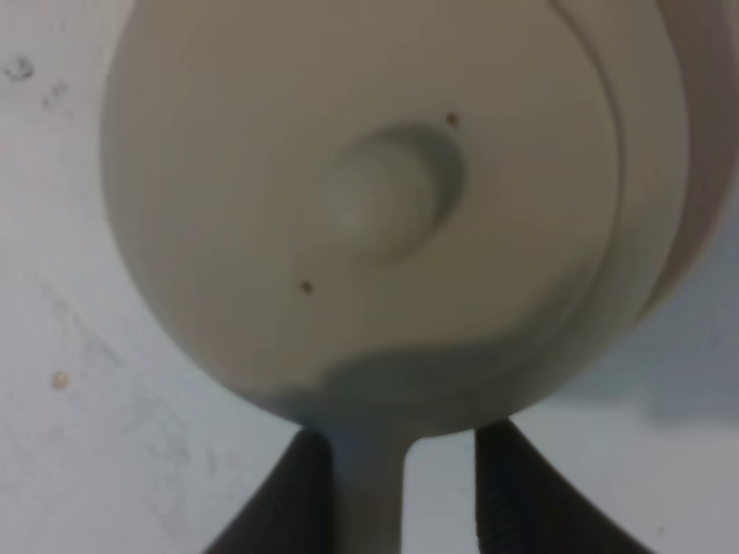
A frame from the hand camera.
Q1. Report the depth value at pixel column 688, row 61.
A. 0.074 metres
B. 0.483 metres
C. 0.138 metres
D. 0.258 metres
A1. C

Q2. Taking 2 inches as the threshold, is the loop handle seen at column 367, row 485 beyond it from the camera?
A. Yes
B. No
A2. A

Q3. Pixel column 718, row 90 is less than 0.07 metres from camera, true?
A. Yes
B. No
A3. B

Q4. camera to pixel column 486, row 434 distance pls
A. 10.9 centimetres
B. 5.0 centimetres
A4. A

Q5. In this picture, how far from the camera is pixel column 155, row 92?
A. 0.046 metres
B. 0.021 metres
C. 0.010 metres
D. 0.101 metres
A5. D

